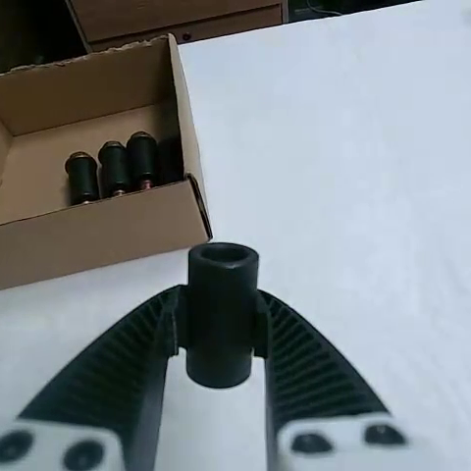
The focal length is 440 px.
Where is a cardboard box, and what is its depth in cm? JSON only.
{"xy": [69, 246], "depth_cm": 23.3}
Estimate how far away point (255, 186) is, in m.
0.269
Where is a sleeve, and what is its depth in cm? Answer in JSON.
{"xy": [222, 324], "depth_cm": 12.5}
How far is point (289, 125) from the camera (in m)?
0.299
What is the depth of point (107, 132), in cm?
32.5
